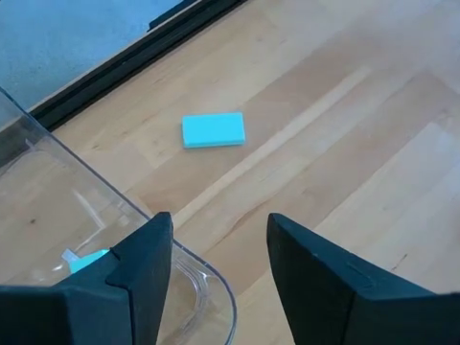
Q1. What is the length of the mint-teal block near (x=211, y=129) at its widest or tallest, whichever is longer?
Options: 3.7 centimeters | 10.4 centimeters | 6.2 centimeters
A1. 6.2 centimeters

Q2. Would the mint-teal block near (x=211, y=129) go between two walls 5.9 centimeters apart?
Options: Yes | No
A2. Yes

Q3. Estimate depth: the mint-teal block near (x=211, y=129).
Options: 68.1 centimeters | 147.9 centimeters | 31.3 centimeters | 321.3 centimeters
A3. 31.3 centimeters

